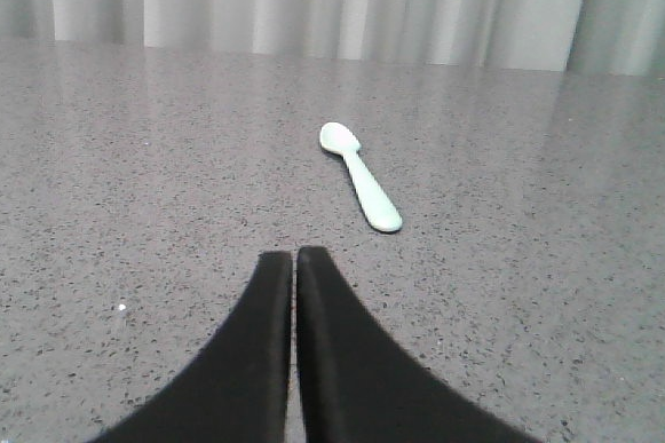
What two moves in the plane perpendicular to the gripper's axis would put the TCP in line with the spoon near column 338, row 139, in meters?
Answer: right 0.044, down 0.095
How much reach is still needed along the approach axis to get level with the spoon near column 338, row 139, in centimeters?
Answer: 33.2
